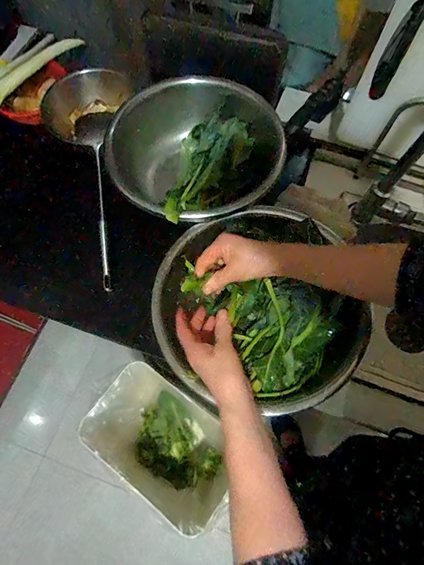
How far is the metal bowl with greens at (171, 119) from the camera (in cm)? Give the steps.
Edge pixels: (103, 149), (285, 149)
Real span ≈ 36.5 cm
Span in the image = 285 - 103 = 182 px
Focal length ≈ 330 px
Distance = focal length × real span / span in the image = 330 × 36.5 / 182 = 66.2 cm
